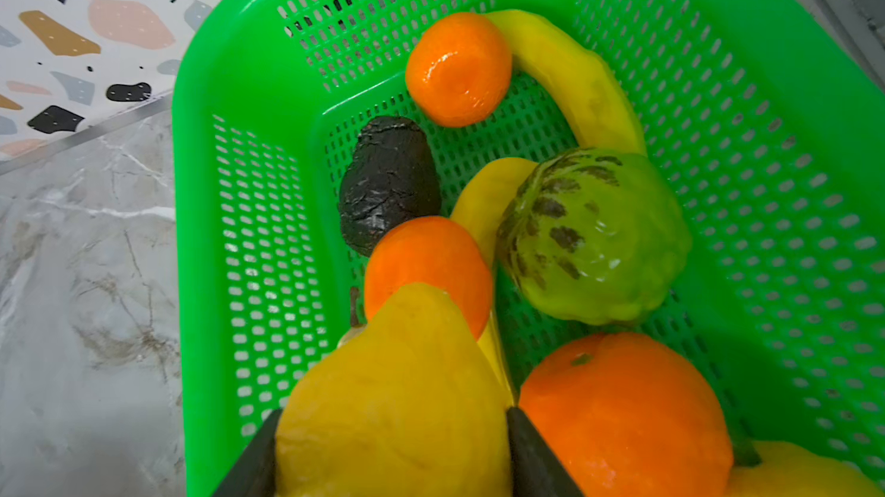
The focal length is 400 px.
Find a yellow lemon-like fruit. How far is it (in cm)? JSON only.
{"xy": [391, 438], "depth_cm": 7.1}
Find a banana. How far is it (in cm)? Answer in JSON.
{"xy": [573, 73], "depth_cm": 22.1}
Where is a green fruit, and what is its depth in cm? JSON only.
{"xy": [593, 238], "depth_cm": 14.9}
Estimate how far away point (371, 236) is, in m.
0.213
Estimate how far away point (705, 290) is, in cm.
19.4
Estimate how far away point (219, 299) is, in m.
0.186
